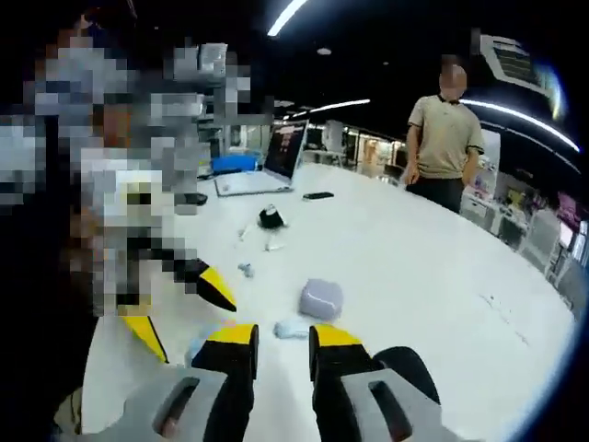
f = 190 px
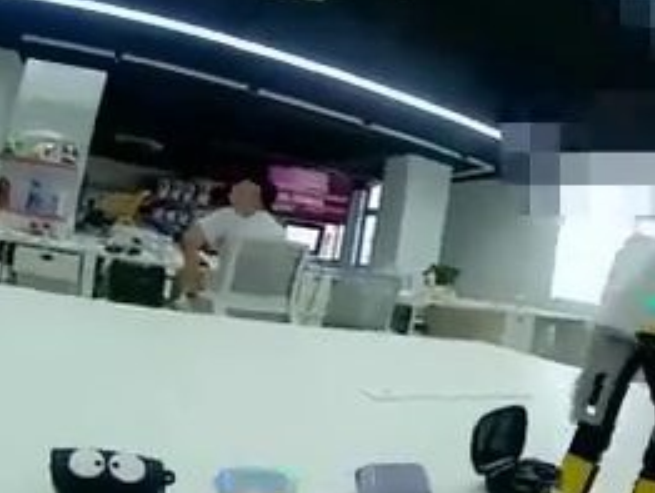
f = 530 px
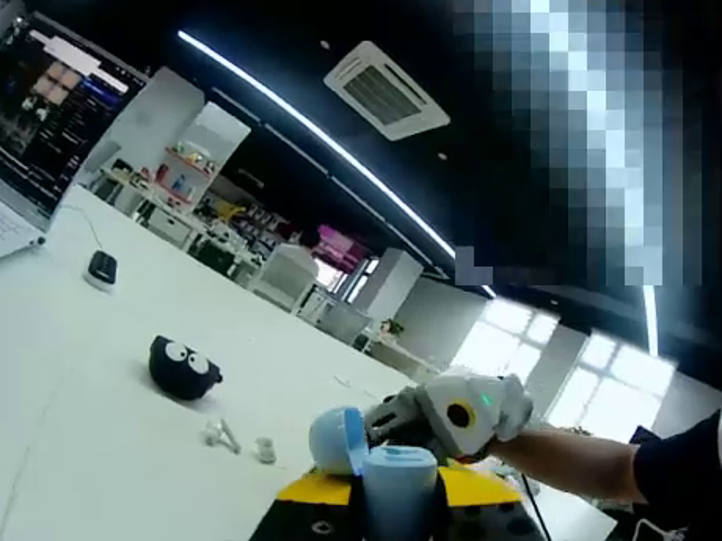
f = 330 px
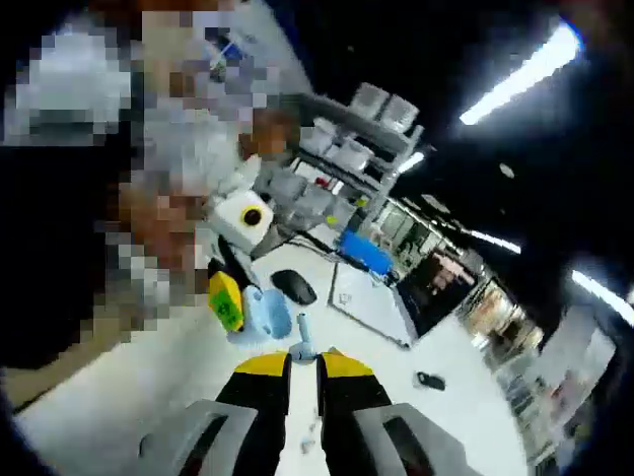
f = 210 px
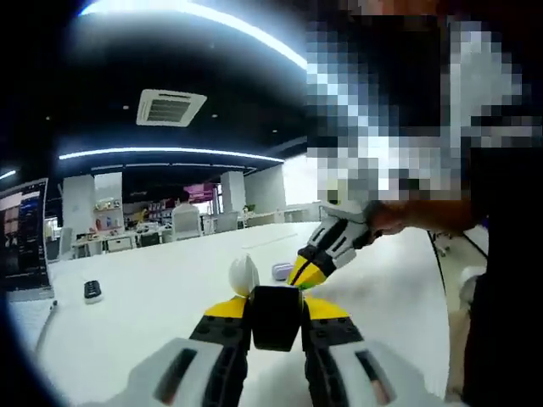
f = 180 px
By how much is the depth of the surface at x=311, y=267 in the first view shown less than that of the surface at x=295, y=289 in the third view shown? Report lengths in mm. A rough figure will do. 2520 mm
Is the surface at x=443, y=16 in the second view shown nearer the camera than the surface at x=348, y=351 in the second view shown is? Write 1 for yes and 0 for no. 0
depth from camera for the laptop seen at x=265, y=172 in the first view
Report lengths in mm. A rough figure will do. approximately 887 mm
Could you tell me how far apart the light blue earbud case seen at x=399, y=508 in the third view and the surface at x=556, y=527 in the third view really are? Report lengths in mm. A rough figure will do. approximately 578 mm
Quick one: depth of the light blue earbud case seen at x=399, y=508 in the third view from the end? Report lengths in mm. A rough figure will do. approximately 74 mm
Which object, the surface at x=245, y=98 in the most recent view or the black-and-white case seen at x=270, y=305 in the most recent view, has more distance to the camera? the surface at x=245, y=98 in the most recent view
